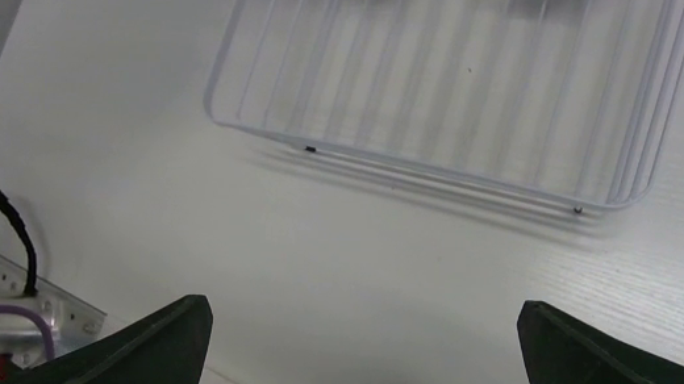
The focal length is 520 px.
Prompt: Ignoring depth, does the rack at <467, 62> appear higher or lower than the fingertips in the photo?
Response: Higher.

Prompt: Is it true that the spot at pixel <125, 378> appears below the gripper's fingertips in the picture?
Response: Yes.

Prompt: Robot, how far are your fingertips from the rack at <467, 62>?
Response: 336 mm.

